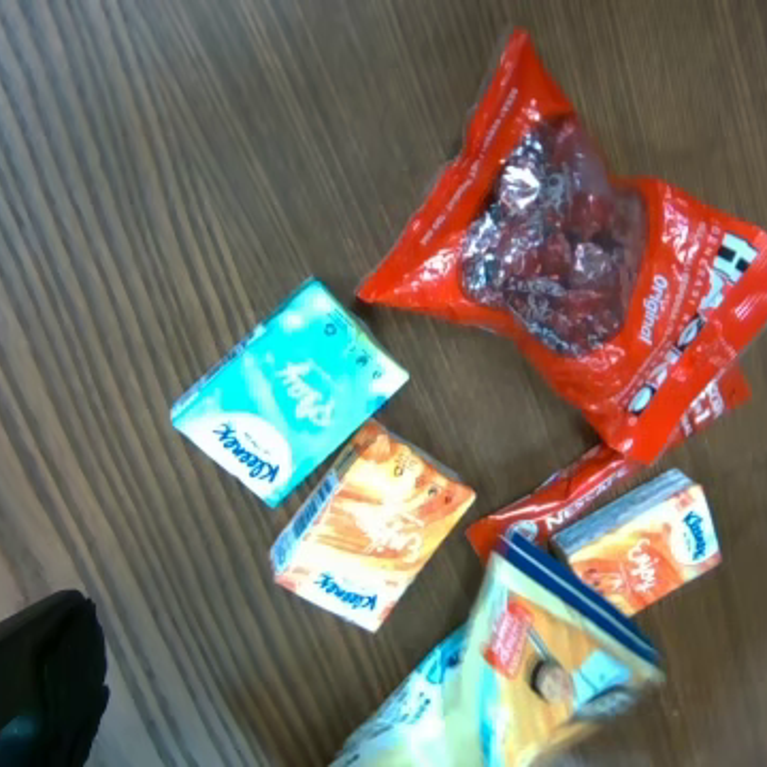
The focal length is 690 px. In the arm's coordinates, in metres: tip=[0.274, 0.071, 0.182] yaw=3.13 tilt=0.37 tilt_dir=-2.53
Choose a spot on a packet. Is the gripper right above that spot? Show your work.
Packet: pixel (376, 518)
Where the gripper would land: (303, 369)
Offset right in the picture ~ 0.027 m
Offset up in the picture ~ -0.063 m
Picture right, in the arm's axes = (cos(yaw), sin(yaw)) = (cos(3.13), sin(3.13)) = (-1.000, 0.012)
Picture up, in the arm's axes = (-sin(yaw), cos(yaw)) = (-0.012, -1.000)
Move = offset right * picture right + offset up * picture up = 0.027 * (-1.000, 0.012) + (-0.063) * (-0.012, -1.000) = (-0.026, 0.063) m
Target = tip + move = (0.274, 0.071) + (-0.026, 0.063) = (0.248, 0.134) m
Distance to move = sqrt((-0.026)**2 + 0.063**2) = 0.068 m
Lined up (within 0.02 m)? 0.068 >= 0.02, so no
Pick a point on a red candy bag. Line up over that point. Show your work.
Red candy bag: pixel (565, 256)
Where the gripper would land: (303, 369)
Offset right in the picture ~ 0.100 m
Offset up in the picture ~ 0.040 m
Picture right, in the arm's axes = (cos(yaw), sin(yaw)) = (cos(3.13), sin(3.13)) = (-1.000, 0.012)
Picture up, in the arm's axes = (-sin(yaw), cos(yaw)) = (-0.012, -1.000)
Move = offset right * picture right + offset up * picture up = 0.100 * (-1.000, 0.012) + 0.040 * (-0.012, -1.000) = (-0.100, -0.039) m
Target = tip + move = (0.274, 0.071) + (-0.100, -0.039) = (0.174, 0.032) m
Distance to move = sqrt((-0.100)**2 + (-0.039)**2) = 0.107 m
Lined up before moving (within 0.02 m)? 0.107 >= 0.02, so no
